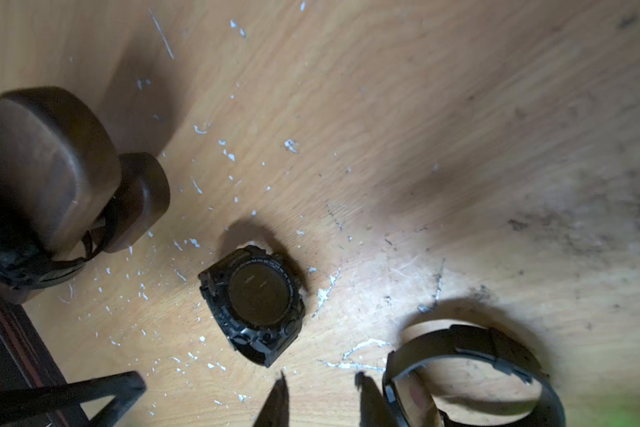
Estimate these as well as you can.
(1) Is the outer sport watch @ [249, 288] under 2.7 inches wide? (yes/no)
Solution: yes
(2) Going by the picture alone, is the outer sport watch @ [249, 288] up or down from the black watch @ [401, 386]? One word.
Solution: up
(3) Reply with right or left: which side of the black watch @ [401, 386] is the outer sport watch @ [249, 288] on in the image?
Solution: left
